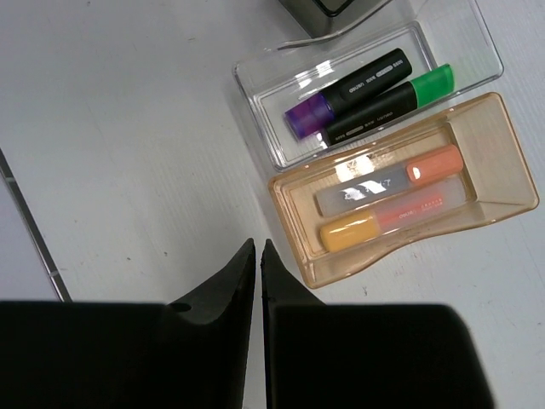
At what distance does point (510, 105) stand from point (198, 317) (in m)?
0.311

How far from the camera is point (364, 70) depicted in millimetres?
263

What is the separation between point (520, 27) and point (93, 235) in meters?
0.402

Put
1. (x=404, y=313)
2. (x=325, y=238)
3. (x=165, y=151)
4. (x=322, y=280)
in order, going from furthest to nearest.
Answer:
(x=165, y=151), (x=325, y=238), (x=322, y=280), (x=404, y=313)

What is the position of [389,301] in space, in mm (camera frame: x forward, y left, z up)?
(284, -100, -78)

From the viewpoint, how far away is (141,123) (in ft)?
0.961

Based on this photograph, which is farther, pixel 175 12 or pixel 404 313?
pixel 175 12

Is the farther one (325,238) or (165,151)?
(165,151)

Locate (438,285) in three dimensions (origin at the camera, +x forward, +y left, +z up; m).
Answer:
(0.281, -0.141, -0.065)

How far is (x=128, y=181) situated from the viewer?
29.6cm

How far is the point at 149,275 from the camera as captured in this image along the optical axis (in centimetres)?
29.9

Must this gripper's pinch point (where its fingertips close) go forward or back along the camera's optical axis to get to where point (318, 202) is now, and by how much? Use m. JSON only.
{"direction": "forward", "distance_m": 0.128}

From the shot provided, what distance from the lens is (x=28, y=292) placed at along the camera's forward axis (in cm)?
30.6

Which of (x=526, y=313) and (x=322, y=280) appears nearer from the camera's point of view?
(x=322, y=280)

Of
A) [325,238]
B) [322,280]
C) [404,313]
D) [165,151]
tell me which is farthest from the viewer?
[165,151]

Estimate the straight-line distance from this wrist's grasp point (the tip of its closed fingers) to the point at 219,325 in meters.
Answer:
0.097

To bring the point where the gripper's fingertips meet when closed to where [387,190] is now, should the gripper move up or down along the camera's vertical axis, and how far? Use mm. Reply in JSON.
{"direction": "up", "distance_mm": 32}

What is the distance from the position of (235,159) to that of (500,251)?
0.774 ft

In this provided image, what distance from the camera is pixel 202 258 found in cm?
29.5

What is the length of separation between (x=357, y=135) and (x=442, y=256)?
0.407 ft

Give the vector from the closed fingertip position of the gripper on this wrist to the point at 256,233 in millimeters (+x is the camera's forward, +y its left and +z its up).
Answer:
(141, 8, -4)

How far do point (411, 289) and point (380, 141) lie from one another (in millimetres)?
128

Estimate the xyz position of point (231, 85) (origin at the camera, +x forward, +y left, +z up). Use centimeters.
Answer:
(28.6, 3.6, 10.6)

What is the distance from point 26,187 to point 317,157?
0.873 feet

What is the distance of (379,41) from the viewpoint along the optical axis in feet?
0.901

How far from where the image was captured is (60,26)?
29.4cm

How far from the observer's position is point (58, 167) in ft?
0.986
